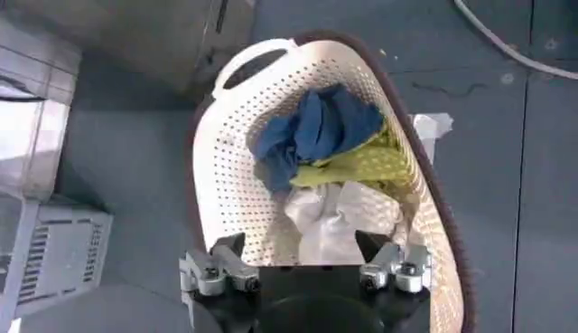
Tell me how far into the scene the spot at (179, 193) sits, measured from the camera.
approximately 52.2 cm
